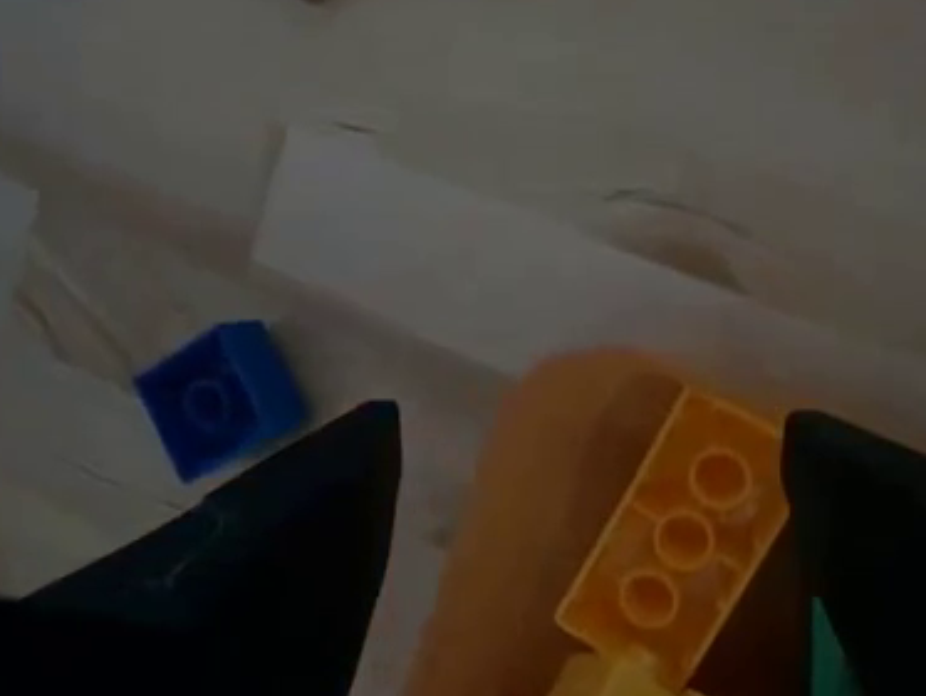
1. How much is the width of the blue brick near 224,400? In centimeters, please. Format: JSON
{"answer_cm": 3.7}
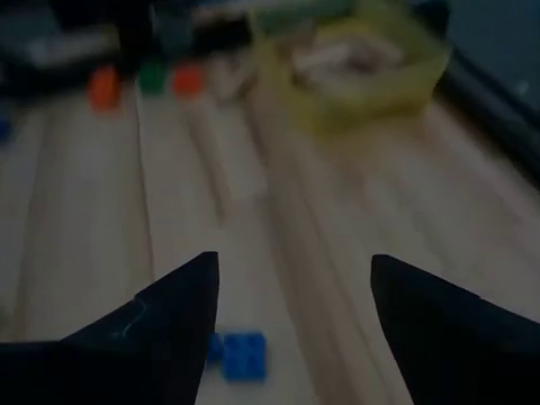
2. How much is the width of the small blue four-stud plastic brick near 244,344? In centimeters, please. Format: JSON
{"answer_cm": 3.3}
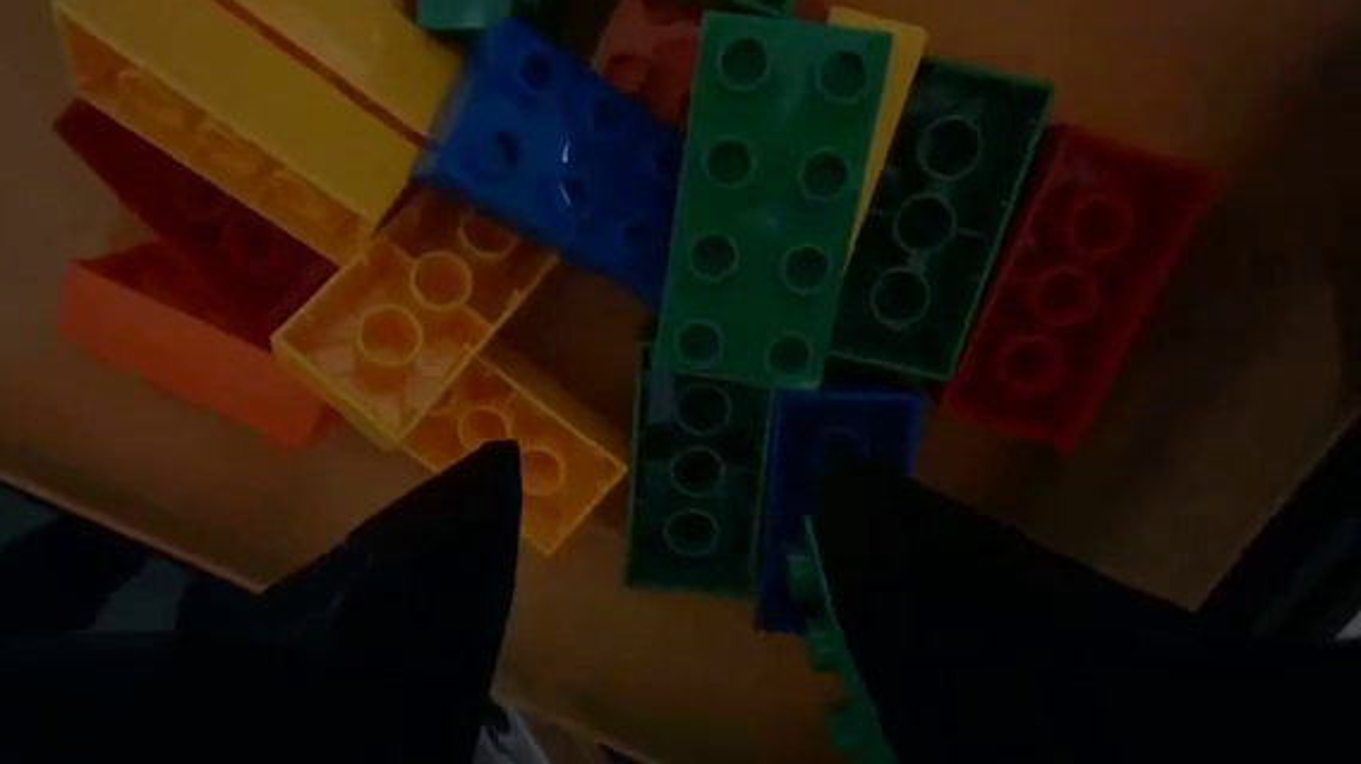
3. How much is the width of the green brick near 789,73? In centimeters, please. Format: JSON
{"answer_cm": 3.0}
